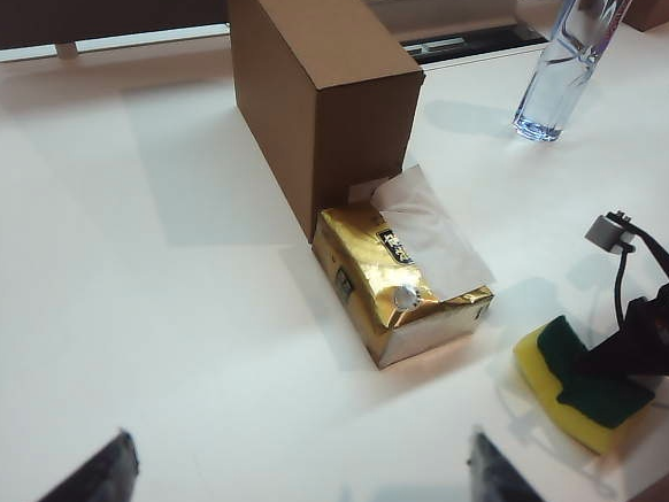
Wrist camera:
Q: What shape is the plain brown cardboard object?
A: It is a rectangular box shape.
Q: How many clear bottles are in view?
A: There is one clear bottle in view.
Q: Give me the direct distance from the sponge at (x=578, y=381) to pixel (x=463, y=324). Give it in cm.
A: approx. 10.0 centimetres
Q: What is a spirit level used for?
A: A spirit level is used to check whether a surface is perfectly horizontal or vertical.
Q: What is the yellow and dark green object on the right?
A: It is a sponge.
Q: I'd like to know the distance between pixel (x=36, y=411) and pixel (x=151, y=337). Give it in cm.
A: approx. 9.1 centimetres
